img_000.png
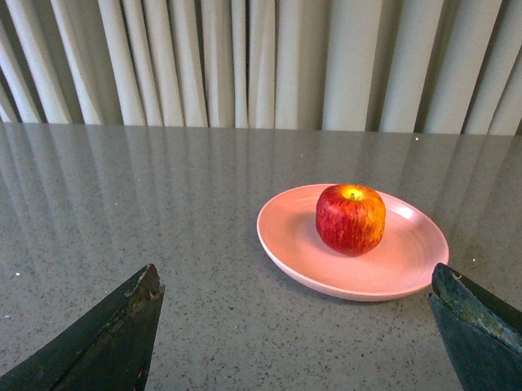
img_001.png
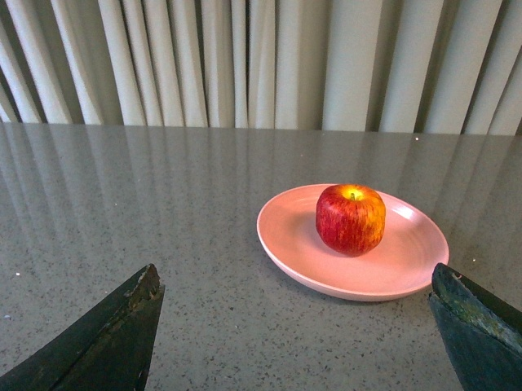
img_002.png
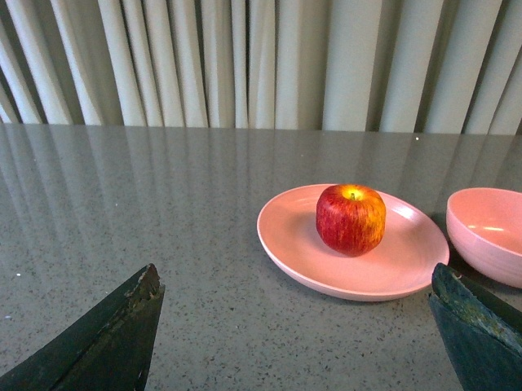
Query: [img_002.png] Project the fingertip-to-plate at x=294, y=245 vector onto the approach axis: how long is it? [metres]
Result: Ignoring sideways offset, the plate at x=294, y=245 is ahead of the fingertips along the gripper's axis by 0.202 m.
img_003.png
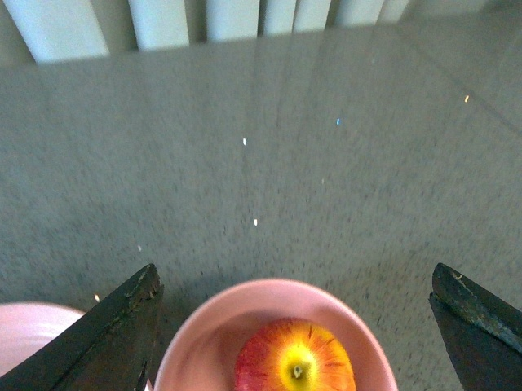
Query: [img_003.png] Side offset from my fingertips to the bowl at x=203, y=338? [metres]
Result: Centering the tool tip on the bowl at x=203, y=338 calls for a sideways translation of 0.044 m to the left.
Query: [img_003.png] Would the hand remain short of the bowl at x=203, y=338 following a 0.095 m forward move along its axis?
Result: Nope.
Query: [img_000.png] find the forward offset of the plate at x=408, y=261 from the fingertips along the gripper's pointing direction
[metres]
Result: The axial distance from the jaws to the plate at x=408, y=261 is 0.175 m.
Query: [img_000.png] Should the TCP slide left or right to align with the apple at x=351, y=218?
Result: Compared with the jaws, the apple at x=351, y=218 is off to the right.
